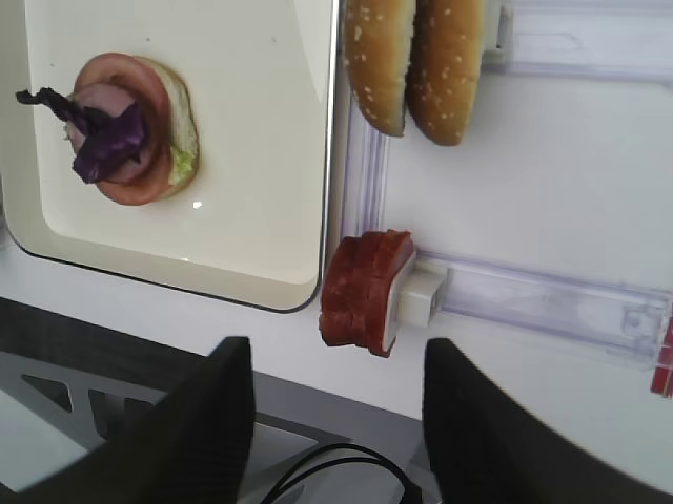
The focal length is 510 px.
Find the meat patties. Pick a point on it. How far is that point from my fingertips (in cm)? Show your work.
Where the fingertips would meet: pixel (338, 378), depth: about 11.9 cm
Meat patties: pixel (363, 289), depth: about 24.6 cm
Forward = object depth - fingertip depth = 24.6 - 11.9 = 12.7 cm
Right of the fingertips: about 1.2 cm
Down from the fingertips: about -0.7 cm
Straight-line distance = sqrt(forward^2 + right^2 + down^2) = sqrt(12.7^2 + 1.2^2 + (-0.7)^2) = 12.8 cm
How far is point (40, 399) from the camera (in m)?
0.497
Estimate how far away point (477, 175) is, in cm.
27.3
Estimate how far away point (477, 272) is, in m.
0.286
